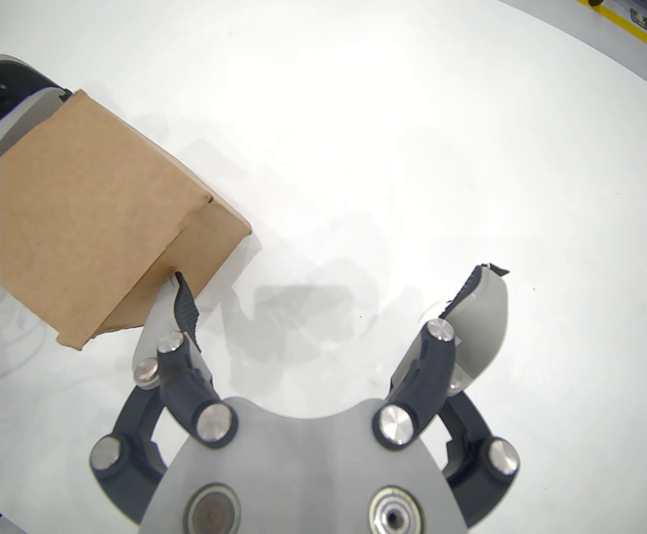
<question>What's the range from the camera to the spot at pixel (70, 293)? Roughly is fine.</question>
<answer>About 4 in.</answer>
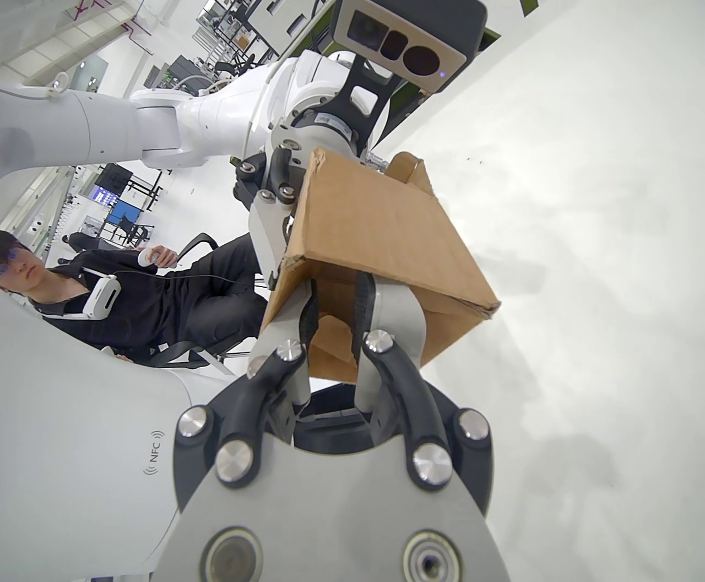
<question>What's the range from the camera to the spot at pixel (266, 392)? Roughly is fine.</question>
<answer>About 3 in.</answer>
